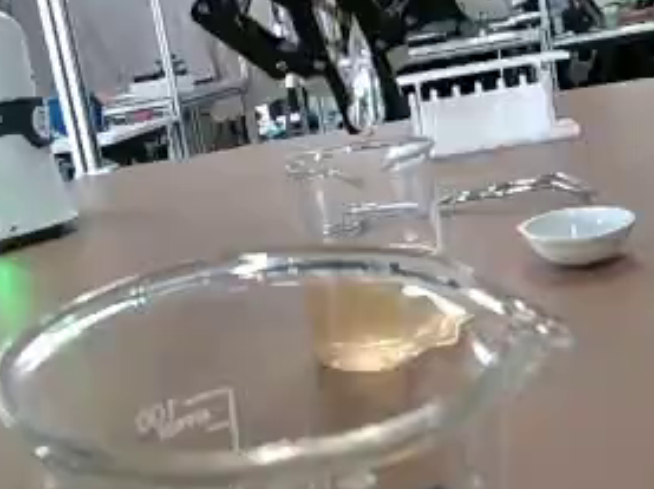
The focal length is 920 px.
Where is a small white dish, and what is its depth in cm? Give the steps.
Location: (577, 235)
Endpoints: (522, 236), (629, 236)
Span in the image = 629 - 522 = 107 px
True span: about 6.1 cm
Distance from the camera = focal length * true span / span in the image = 920 * 6.1 / 107 = 52.4 cm
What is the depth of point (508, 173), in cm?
88.5
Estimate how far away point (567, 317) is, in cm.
45.9
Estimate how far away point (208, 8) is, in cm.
45.1
